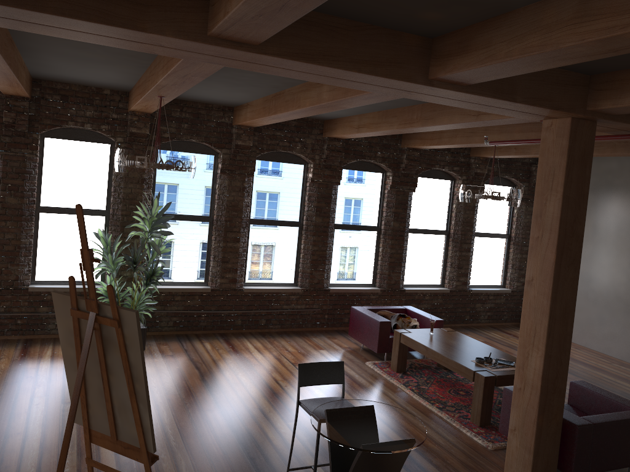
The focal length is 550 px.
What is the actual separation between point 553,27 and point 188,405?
4.78 m

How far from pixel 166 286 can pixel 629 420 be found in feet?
19.4

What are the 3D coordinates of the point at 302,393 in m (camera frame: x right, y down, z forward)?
(-0.14, 2.07, 6.18)

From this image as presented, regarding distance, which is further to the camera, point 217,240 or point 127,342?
point 217,240

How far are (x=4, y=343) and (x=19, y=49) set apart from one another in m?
3.84

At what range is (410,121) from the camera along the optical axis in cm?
639

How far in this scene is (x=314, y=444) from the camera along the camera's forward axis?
197 inches

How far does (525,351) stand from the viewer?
4.58 metres

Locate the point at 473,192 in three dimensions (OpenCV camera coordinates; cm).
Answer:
(209, -24, 718)

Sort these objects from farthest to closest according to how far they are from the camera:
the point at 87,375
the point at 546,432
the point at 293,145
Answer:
the point at 293,145 > the point at 546,432 > the point at 87,375

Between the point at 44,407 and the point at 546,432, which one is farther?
the point at 44,407

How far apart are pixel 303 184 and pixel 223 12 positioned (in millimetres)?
6168

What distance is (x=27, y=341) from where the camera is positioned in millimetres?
7080

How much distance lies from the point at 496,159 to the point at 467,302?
2.70 metres

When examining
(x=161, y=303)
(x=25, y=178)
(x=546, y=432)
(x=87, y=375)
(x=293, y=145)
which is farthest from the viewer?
(x=293, y=145)

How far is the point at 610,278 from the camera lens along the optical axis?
9.06m

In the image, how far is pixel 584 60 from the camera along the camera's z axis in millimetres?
2787

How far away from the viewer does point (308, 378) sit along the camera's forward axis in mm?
4207

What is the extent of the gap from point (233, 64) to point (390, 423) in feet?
8.12

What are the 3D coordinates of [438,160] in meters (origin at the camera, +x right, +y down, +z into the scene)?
(2.18, -0.88, 9.57)

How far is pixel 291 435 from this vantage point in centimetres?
512

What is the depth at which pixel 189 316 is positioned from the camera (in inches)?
317

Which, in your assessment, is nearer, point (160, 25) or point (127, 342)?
point (160, 25)
